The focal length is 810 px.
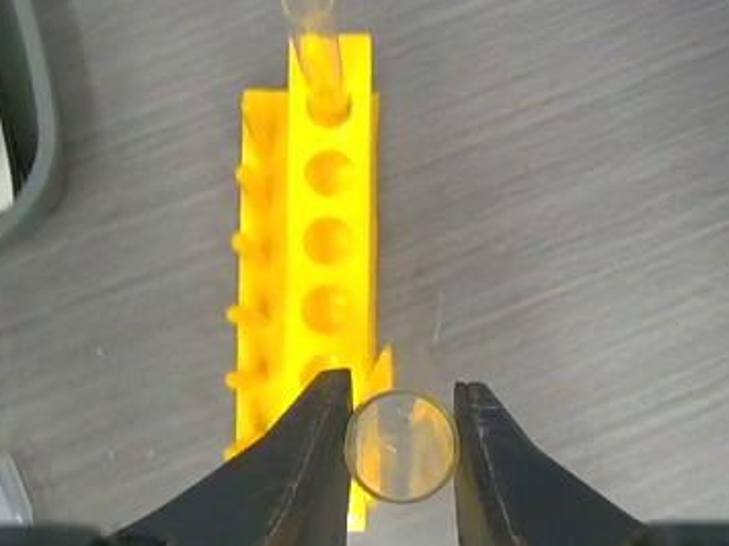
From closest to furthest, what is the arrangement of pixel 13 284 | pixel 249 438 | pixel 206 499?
pixel 206 499 < pixel 249 438 < pixel 13 284

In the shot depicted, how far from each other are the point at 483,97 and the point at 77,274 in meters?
0.26

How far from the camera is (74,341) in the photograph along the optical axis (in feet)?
1.52

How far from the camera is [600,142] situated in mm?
465

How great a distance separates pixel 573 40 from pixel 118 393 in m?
0.33

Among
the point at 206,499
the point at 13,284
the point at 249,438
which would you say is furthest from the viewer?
the point at 13,284

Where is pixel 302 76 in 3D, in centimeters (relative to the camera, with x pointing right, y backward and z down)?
(-2.8, -37.8, -9.0)

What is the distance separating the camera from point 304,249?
370mm

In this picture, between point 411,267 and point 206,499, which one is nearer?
point 206,499

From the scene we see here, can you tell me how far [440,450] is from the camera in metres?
0.14

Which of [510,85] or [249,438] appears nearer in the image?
[249,438]

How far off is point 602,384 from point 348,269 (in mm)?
175

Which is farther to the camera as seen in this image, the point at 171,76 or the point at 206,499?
the point at 171,76

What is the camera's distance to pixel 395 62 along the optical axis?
1.563 feet

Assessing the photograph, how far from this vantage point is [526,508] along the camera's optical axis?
0.08 meters

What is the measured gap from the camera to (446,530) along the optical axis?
43.9 centimetres

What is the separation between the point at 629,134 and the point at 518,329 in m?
0.13

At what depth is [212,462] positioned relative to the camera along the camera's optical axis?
1.476ft

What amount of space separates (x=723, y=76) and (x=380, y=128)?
0.21 m

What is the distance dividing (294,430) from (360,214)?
26.2 cm

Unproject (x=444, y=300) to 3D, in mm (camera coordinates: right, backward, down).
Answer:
(46, -457, 16)

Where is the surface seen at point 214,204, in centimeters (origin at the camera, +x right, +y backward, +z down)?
(-8.5, -46.9, -3.9)

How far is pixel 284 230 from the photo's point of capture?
1.467 feet
